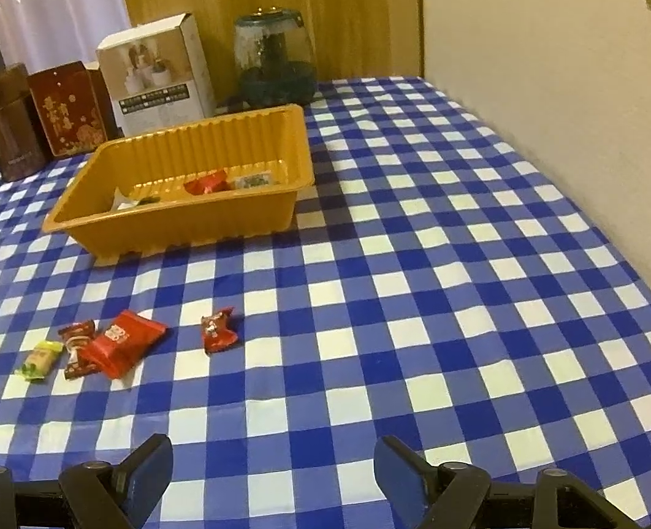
### Work out which of the small red candy at (x=218, y=330) and the orange tray at (x=183, y=228) is closer to the camera. Tell me briefly.
The small red candy, I think.

### Give the depth of the dark brown bar at (x=76, y=348) relative to the camera. Tell me briefly.
I'd say 33.0 cm.

### Give the depth of point (x=273, y=8) relative to the camera. Tell me briefly.
About 63.6 cm from the camera.

### Which is further off, the yellow-green candy at (x=40, y=361) or point (x=497, y=15)? Tell me briefly.
Point (x=497, y=15) lies farther out.

### How much distance separates the camera from the red packet at (x=122, y=343)? Tell me briefly.
The depth is 32.1 cm.

### Note to self: check how much farther point (x=563, y=247) is from the camera than point (x=136, y=381). Tell me briefly.
Roughly 9.1 cm farther from the camera.

